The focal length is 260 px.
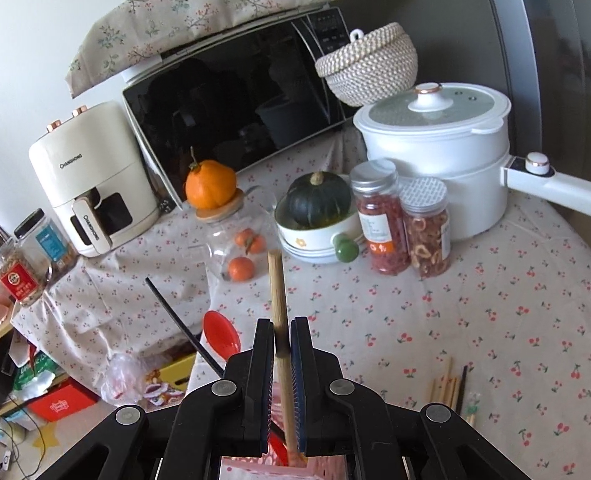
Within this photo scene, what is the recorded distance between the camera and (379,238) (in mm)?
379

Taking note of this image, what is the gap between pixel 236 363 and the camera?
9.6 centimetres

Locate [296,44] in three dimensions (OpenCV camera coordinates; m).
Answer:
(0.006, -0.375, 0.505)

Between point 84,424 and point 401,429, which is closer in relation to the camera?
point 401,429

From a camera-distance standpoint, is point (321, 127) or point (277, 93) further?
point (321, 127)

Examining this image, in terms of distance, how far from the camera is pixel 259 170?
62.1cm

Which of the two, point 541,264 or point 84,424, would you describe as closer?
point 541,264

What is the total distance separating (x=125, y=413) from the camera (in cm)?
6.2

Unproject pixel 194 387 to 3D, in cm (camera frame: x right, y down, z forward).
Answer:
(-13.3, 19.6, 36.0)

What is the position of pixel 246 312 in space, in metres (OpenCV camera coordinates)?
(-0.072, 0.107, 0.443)

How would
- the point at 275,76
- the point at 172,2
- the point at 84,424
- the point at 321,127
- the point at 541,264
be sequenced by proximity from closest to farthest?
the point at 541,264 < the point at 172,2 < the point at 275,76 < the point at 321,127 < the point at 84,424

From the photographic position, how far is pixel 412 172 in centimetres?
35.8

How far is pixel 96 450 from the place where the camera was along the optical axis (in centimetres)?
4.8

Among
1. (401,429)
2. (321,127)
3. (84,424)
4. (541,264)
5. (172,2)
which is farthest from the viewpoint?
(84,424)

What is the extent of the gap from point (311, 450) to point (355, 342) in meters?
0.300

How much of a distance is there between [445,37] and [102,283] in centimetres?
91.4

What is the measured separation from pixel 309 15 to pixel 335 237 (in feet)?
1.430

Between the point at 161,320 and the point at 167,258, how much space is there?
0.148 m

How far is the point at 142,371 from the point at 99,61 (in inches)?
24.25

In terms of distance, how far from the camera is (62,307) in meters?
0.521

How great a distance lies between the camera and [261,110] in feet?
1.793

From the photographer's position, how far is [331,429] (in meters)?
0.067

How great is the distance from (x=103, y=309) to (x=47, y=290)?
0.498 feet
